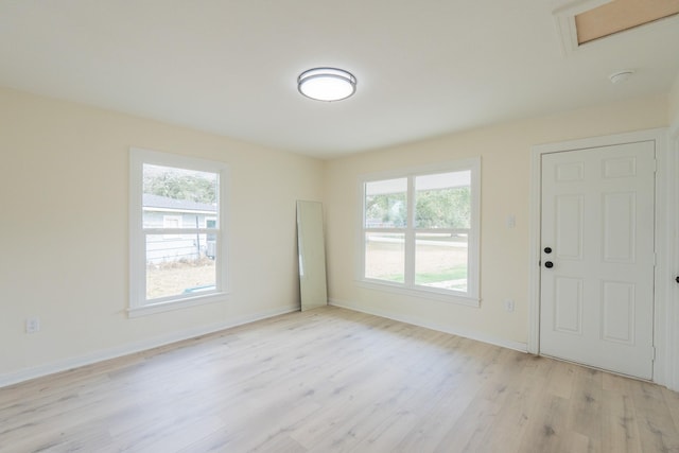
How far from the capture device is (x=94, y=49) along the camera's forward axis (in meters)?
2.01

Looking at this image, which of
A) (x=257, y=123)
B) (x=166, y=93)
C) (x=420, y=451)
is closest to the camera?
(x=420, y=451)

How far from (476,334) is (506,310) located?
47 cm

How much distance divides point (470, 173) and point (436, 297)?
1625 millimetres

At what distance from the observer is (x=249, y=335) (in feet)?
12.1

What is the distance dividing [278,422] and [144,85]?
2824 mm

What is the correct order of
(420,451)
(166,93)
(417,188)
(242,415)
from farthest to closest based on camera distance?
(417,188) → (166,93) → (242,415) → (420,451)

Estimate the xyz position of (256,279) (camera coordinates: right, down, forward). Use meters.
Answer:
(-1.20, 0.76, 4.36)

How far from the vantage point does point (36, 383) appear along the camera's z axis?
256 cm

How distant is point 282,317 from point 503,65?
3.92 meters

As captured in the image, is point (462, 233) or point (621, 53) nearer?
point (621, 53)

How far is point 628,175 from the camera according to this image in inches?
108

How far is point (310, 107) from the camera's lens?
9.80 ft

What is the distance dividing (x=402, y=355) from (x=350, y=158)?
3.10 metres

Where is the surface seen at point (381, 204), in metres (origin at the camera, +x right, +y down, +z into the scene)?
(0.64, -0.34, 4.67)

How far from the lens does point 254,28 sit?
179 cm

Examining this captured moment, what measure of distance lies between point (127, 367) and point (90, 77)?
2.54 metres

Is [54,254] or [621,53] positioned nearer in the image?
[621,53]

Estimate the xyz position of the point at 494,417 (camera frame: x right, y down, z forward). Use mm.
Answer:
(1088, 1336, 2127)

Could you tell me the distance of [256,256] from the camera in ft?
14.4

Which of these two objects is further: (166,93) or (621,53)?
(166,93)

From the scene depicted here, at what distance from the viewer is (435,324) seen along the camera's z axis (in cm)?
395

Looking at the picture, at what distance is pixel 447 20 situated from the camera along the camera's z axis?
67.6 inches
